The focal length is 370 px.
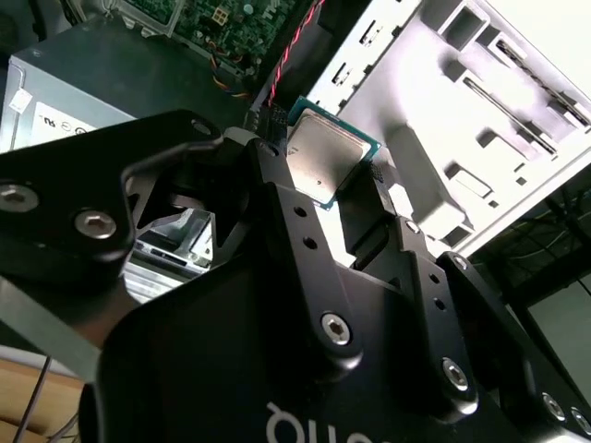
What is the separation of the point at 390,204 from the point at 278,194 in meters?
0.060

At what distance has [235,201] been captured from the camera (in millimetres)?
116

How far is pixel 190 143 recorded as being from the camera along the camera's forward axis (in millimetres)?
101

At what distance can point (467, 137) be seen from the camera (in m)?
0.385

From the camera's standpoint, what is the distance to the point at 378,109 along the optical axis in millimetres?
367

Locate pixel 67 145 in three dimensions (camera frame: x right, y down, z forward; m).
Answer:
(-0.048, -0.016, 0.078)

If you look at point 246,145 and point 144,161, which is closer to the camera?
point 144,161

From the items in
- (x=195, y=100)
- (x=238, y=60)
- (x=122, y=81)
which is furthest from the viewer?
(x=238, y=60)

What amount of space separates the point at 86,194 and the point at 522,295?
5.589 ft

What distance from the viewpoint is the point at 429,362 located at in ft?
0.241

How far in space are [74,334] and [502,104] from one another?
0.411 metres

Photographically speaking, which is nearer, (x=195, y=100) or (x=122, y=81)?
(x=122, y=81)

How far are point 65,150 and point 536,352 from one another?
0.130 m

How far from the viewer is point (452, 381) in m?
0.072

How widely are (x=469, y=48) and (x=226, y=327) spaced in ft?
1.177

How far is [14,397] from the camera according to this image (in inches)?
37.74

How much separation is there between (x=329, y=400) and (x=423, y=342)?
0.027m

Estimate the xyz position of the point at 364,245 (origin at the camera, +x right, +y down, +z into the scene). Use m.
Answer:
(0.026, 0.010, 0.136)

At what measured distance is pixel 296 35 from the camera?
174 millimetres

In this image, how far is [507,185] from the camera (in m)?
0.430

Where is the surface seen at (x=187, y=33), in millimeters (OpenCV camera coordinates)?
(-91, -160, 312)

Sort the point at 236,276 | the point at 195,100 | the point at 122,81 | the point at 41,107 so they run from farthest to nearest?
the point at 195,100 → the point at 122,81 → the point at 41,107 → the point at 236,276

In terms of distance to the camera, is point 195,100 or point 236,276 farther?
point 195,100
